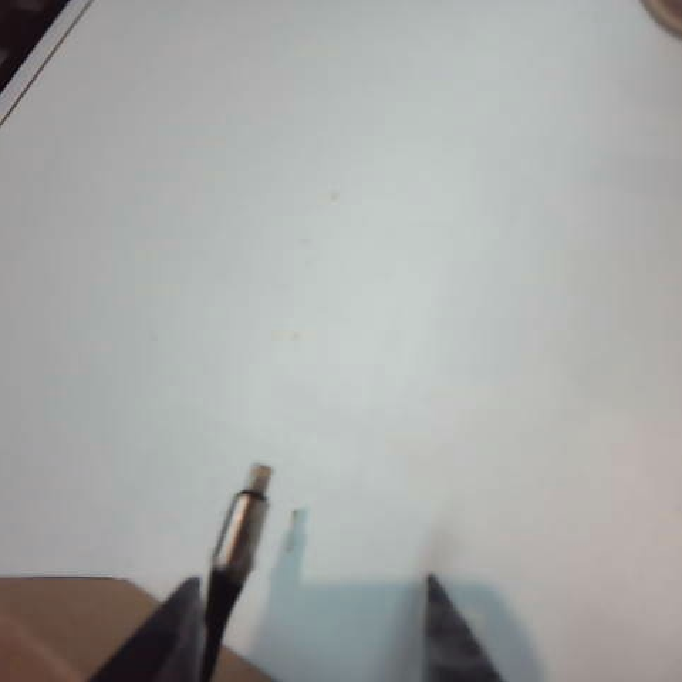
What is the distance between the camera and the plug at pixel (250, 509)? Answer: Around 0.149 m.
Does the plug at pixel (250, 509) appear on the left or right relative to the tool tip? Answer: Should be left.
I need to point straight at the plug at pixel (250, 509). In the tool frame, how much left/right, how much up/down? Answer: Shift 0.020 m to the left and 0.027 m down.
